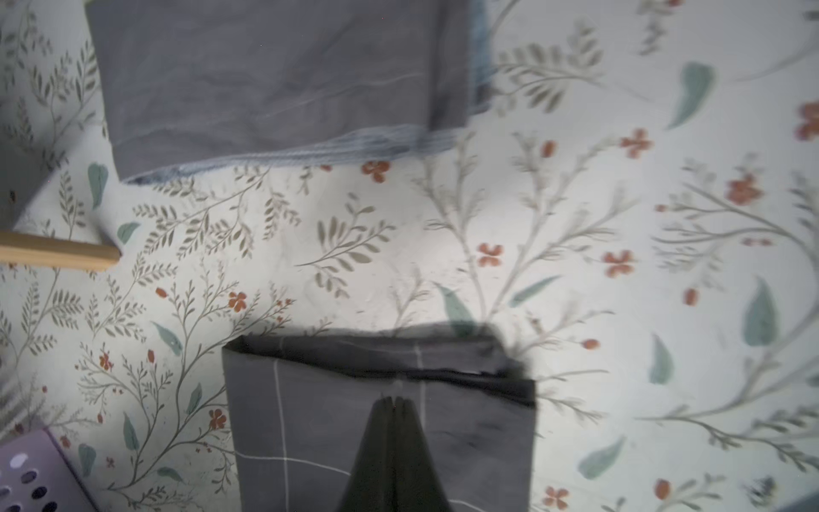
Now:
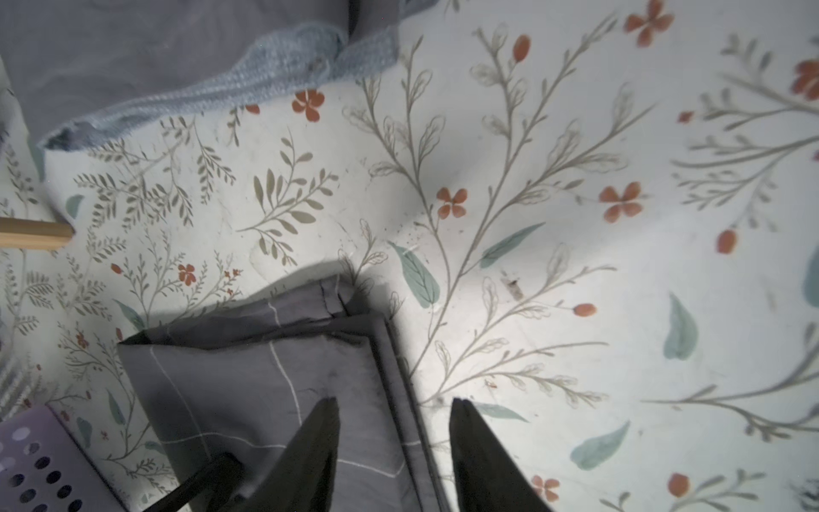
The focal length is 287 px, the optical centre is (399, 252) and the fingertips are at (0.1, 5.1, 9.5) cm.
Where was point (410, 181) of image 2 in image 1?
[456, 236]
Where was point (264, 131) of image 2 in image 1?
[333, 185]
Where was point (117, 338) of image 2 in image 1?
[148, 361]
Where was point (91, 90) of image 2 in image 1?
[194, 144]
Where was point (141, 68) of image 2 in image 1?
[244, 131]
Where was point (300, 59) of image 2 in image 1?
[384, 141]
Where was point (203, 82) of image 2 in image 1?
[297, 147]
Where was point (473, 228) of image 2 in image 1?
[505, 275]
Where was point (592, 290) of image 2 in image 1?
[596, 329]
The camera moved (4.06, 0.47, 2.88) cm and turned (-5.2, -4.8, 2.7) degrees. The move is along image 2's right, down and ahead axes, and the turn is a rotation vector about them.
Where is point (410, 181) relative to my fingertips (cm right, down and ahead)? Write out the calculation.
Match in image 1: (456, 236)
Lens distortion: small
Without the rotation = (456, 236) rotated by (5.2, 4.8, -2.7) degrees = (481, 206)
Shift in x = 481 - 410 = 71 px
Pixels from centre = 481 - 399 = 82 px
Depth = (focal length * move right - pixels from centre * move ahead) / shift = (287 * 4.06 - 82 * 2.88) / 71 = (1165.22 - 236.16) / 71 = 929.06 / 71 = 13.1 cm
Right of the camera ~ 0.5 cm
Down from the camera ~ -3.0 cm
Offset = (right, down, depth) - fingertips = (0.5, -3.0, 13.1) - (0.1, 5.1, 9.5) = (0.4, -8.1, 3.6) cm
Between the fingers? no
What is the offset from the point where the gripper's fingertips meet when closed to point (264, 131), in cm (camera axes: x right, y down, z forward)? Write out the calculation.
Match in image 1: (333, 185)
Lens distortion: small
Without the rotation = (333, 185) rotated by (5.2, 4.8, -2.7) degrees = (353, 161)
Shift in x = 353 - 264 = 89 px
Pixels from centre = 353 - 399 = -46 px
Depth = (focal length * move right - pixels from centre * move ahead) / shift = (287 * 4.06 - (-46) * 2.88) / 89 = (1165.22 - (-132.48)) / 89 = 1297.7 / 89 = 14.6 cm
Right of the camera ~ -6.8 cm
Down from the camera ~ -5.7 cm
Offset = (right, down, depth) - fingertips = (-6.8, -5.7, 14.6) - (0.1, 5.1, 9.5) = (-6.9, -10.8, 5.1) cm
Between the fingers? no
